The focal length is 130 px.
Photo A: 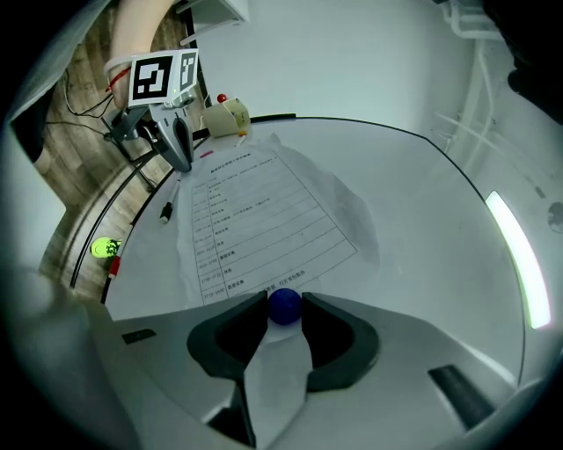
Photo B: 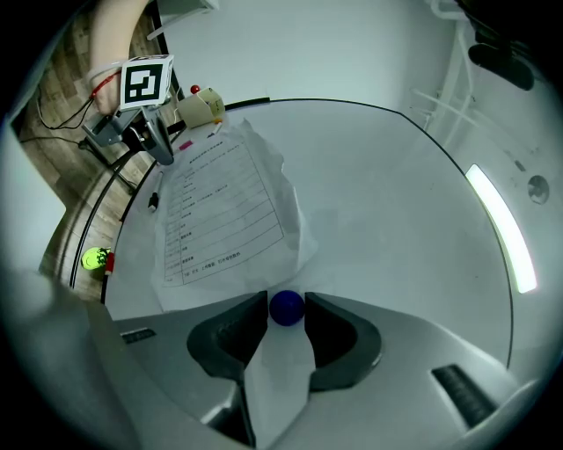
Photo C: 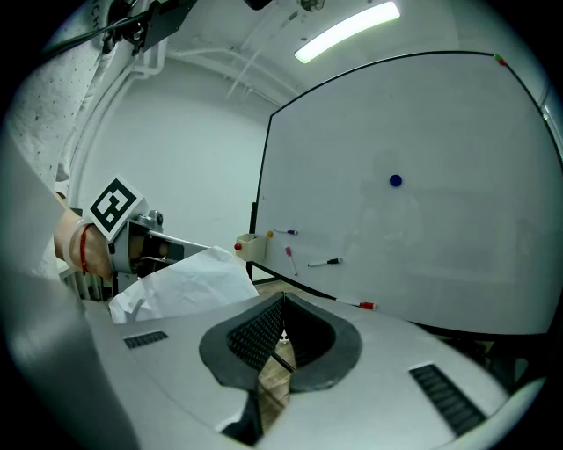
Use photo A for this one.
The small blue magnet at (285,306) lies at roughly 9.8 cm from the camera.
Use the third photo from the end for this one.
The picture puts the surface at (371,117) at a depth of 40.0 cm.
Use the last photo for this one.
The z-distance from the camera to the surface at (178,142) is 140.4 cm.
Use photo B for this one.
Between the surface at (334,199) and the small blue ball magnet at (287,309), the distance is 12.7 cm.
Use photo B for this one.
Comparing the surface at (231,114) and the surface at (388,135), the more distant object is the surface at (231,114).
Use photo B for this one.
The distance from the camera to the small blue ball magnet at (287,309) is 9.9 cm.
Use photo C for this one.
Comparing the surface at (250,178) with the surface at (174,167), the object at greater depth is the surface at (250,178).
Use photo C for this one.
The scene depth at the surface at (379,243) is 29.2 cm.
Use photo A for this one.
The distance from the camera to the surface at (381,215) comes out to 14.0 cm.
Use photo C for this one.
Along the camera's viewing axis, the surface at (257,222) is 68.4 cm out.
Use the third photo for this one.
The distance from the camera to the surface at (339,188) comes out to 37.8 cm.
